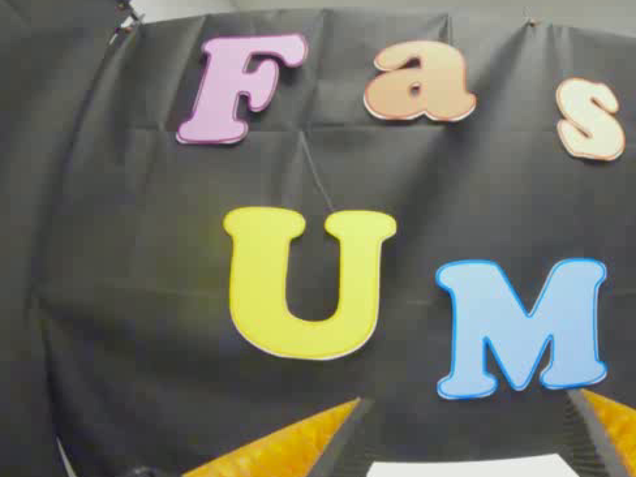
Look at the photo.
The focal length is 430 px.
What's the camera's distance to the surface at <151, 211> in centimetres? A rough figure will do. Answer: 87 centimeters.
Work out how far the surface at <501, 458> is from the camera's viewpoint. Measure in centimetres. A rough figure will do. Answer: 66 centimeters.
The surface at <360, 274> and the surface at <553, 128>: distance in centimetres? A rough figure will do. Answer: 57 centimeters.
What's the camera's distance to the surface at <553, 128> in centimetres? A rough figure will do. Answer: 80 centimeters.
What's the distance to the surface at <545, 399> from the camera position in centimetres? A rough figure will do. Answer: 67 centimeters.
